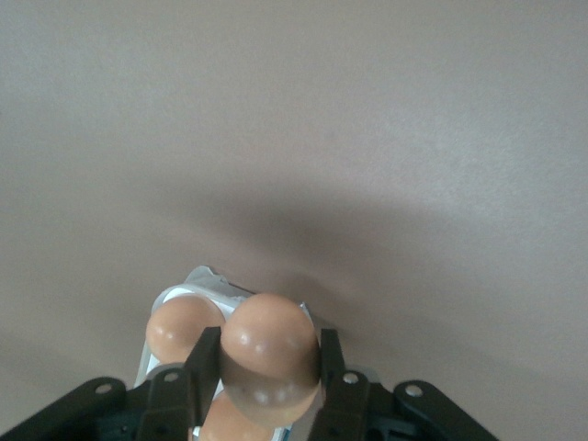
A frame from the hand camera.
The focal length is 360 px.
Taking 40 cm as the threshold, is the surface at (x=496, y=14) beyond it from the camera? No
Please tell me whether the surface at (x=27, y=253) or the surface at (x=434, y=162) is farther from the camera. surface at (x=27, y=253)
Not the pixel distance, the real one: how far is the surface at (x=434, y=162) from the surface at (x=80, y=113) (cm)? Number only. 25.7
How far from the surface at (x=496, y=14) is the surface at (x=126, y=311) (cm)? Number only. 31.3
Straight-line distance, the surface at (x=27, y=253) to the surface at (x=62, y=14) (cm)? Number only. 19.0
What's the depth of the surface at (x=80, y=113) in this frame (cm)? Number only. 26.8
